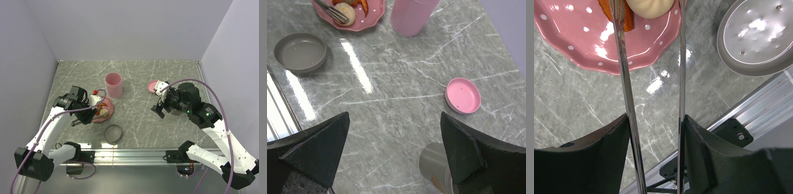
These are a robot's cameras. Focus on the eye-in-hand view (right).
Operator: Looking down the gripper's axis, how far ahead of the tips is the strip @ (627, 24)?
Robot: 11.5 centimetres
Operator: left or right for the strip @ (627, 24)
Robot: left
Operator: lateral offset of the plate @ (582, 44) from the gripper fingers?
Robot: 10.8 centimetres to the left
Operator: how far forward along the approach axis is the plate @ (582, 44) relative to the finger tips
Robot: 11.5 centimetres
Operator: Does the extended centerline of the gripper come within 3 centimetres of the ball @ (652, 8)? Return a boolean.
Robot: false
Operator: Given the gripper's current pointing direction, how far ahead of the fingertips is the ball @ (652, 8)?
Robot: 10.7 centimetres
